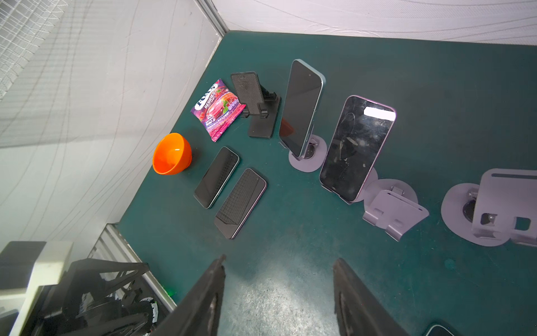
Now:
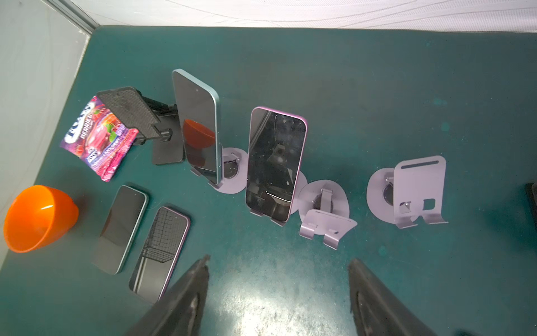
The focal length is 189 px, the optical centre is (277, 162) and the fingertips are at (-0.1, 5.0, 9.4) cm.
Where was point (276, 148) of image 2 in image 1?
[361, 132]
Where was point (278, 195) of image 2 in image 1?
[351, 175]
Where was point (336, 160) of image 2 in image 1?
[414, 164]
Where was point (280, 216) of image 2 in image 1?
[348, 195]
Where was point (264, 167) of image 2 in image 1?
[345, 147]
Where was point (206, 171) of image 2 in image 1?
[293, 143]
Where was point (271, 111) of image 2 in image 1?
[364, 100]
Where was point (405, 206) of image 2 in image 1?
[489, 220]
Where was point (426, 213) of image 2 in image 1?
[515, 233]
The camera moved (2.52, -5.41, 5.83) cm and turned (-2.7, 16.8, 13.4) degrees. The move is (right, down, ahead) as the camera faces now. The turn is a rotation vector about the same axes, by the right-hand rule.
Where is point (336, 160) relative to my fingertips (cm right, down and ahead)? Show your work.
In image 1: (414, 164)
Lens distortion: small
With the camera's turn undone = (414, 164) rotated by (2.7, -16.8, -13.4) degrees = (340, 134)
Parallax in y = 134 − 160 = -26 px
Pixels from centre = 134 − 162 = -28 px
Depth = (focal length × move down − pixels from centre × move ahead) / parallax = (189 × (-5.41) − (-28) × 5.83) / (-26) = (-1022.49 − (-163.24)) / (-26) = -859.25 / (-26) = 33.0 cm
Right of the camera = (x − centre x) × depth / focal length = (336 − 277) × 33.0 / 189 = 10.3 cm
Down from the camera = (y − centre y) × depth / focal length = (160 − 162) × 33.0 / 189 = -0.3 cm
Offset = (right, down, depth) − fingertips = (10.3, -0.3, 33.0) − (-0.1, 5.0, 9.4) = (10.4, -5.3, 23.6) cm
Is that point where the fingertips would close? no
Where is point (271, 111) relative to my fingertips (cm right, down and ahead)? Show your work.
In image 1: (364, 100)
Lens distortion: small
With the camera's turn undone = (364, 100) rotated by (2.7, -16.8, -13.4) degrees = (288, 84)
Parallax in y = 84 − 111 = -27 px
Pixels from centre = 84 − 162 = -78 px
Depth = (focal length × move down − pixels from centre × move ahead) / parallax = (189 × (-5.41) − (-78) × 5.83) / (-27) = (-1022.49 − (-454.74)) / (-27) = -567.75 / (-27) = 21.0 cm
Right of the camera ≈ -0.7 cm
Down from the camera ≈ -5.2 cm
Offset = (right, down, depth) − fingertips = (-0.7, -5.2, 21.0) − (-0.1, 5.0, 9.4) = (-0.6, -10.2, 11.6) cm
Is that point where the fingertips would close? no
